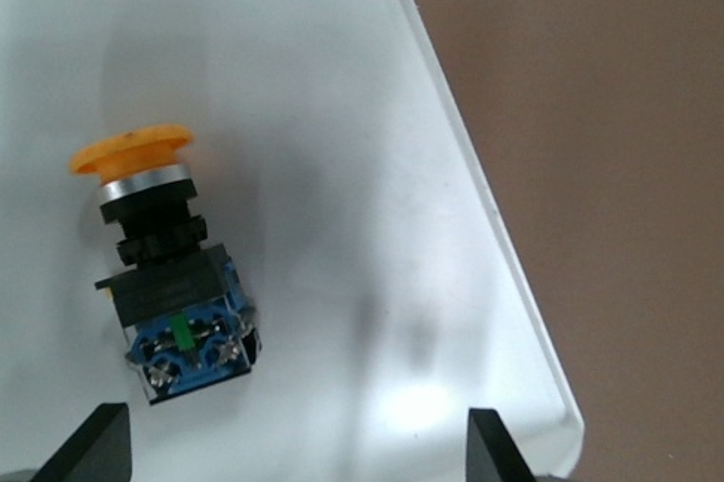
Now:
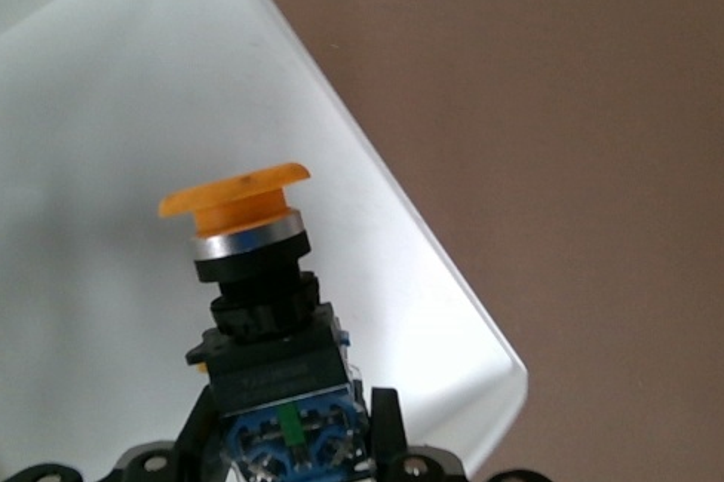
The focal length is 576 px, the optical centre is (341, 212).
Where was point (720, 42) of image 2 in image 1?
out of view
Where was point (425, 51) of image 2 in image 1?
[516, 30]
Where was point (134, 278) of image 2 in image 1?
hidden
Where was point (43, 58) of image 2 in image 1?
out of view
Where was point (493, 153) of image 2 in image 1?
[566, 161]
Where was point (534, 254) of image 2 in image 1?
[586, 283]
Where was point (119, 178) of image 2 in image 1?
[141, 80]
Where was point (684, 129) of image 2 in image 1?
out of view
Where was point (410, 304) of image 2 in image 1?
[458, 312]
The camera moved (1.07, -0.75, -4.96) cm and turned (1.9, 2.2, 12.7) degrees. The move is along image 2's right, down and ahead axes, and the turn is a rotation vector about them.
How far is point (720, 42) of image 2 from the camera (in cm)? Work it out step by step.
Same point in image 1: out of view, so can't triangulate
Depth by eye ≈ 46.3 cm
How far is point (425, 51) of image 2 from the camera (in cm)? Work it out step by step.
Same point in image 1: (516, 30)
Lens distortion: small
With the camera's turn undone = (516, 30) rotated by (-1.9, -2.2, -12.7) degrees = (449, 21)
Parallax in y = 21 - 51 = -30 px
Pixels from centre = 21 - 212 = -191 px
Depth = (focal length · move down - pixels from centre · move ahead) / parallax = (576 · (-0.75) - (-191) · (-4.96)) / (-30) = (-432 - 947.36) / (-30) = -1379.36 / (-30) = 46.0 cm
